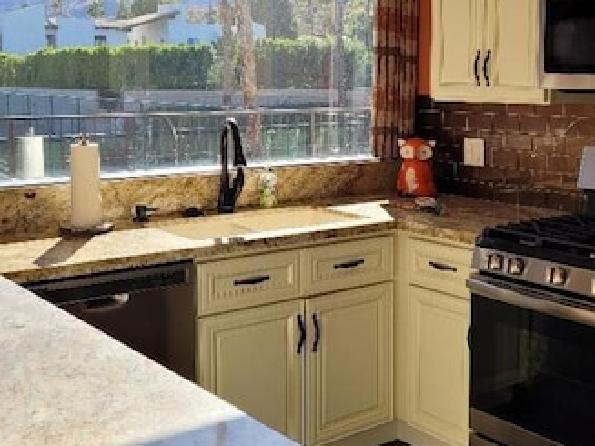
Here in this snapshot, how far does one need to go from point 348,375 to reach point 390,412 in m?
0.28

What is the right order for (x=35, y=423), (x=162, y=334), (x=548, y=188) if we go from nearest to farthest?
(x=35, y=423), (x=162, y=334), (x=548, y=188)

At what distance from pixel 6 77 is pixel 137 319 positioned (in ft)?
3.42

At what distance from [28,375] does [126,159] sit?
6.48ft

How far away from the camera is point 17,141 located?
3203mm

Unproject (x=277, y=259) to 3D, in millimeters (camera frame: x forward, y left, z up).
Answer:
(3048, 66, -123)

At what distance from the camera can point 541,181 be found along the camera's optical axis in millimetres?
3495

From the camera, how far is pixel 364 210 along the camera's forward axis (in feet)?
11.6

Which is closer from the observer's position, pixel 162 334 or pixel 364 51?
pixel 162 334

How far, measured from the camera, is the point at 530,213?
339 cm

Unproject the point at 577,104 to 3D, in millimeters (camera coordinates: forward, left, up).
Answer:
(3306, -1073, 452)

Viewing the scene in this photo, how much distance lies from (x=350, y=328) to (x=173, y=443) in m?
2.04

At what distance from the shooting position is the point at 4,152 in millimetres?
3177

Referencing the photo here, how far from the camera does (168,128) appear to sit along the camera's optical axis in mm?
3565

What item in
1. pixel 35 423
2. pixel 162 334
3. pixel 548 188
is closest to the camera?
pixel 35 423

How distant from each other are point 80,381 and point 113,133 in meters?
2.02

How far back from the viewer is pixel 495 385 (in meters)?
2.89

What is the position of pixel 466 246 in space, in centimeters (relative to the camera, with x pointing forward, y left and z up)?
(300, -58, -8)

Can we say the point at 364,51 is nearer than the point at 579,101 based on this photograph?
No

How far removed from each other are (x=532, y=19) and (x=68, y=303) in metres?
1.85

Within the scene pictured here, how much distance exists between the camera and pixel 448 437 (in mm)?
3230

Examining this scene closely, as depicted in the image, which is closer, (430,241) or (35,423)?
(35,423)

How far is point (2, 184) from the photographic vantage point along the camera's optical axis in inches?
123
